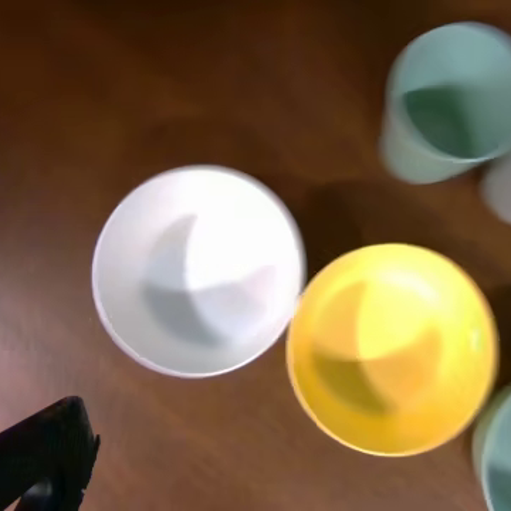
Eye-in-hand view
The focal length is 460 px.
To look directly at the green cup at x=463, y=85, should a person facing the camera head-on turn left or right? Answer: left
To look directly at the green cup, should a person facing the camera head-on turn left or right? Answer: left
